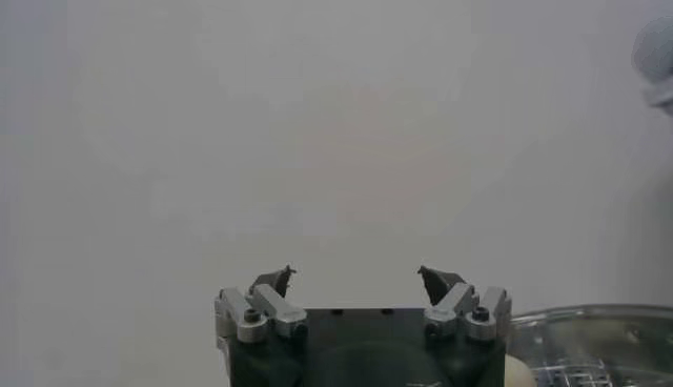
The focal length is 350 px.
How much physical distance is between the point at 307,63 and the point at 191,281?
1.608 feet

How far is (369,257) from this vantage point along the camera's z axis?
28.15 inches

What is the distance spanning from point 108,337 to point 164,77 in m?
0.50

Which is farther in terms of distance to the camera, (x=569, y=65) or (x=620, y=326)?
(x=569, y=65)

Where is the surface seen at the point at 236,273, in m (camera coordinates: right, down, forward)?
(-0.198, 0.153, 0.671)

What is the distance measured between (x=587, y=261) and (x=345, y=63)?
69.6 cm

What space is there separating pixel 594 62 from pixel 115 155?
3.629 feet

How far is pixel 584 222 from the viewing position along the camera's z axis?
0.80 metres

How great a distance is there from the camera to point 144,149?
0.66m

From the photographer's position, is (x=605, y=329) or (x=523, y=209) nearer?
(x=605, y=329)

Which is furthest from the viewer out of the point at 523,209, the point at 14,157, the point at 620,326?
the point at 523,209

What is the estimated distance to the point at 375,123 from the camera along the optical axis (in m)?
0.74

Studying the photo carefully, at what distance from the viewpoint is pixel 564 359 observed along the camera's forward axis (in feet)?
1.50

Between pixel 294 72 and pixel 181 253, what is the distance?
42.5cm

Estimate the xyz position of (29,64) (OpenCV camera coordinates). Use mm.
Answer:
(-570, -241, 634)

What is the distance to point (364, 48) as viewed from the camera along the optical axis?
0.74 metres

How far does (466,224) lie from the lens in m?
0.76

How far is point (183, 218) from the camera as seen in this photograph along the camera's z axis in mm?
665

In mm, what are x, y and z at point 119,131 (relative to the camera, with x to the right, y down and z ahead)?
(-417, -120, 653)

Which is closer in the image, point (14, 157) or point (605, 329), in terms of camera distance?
point (605, 329)

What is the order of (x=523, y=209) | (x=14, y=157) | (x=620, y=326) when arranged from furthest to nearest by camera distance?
(x=523, y=209) → (x=14, y=157) → (x=620, y=326)

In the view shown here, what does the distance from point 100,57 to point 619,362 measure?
0.96 m

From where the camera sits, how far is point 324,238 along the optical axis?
70.5cm
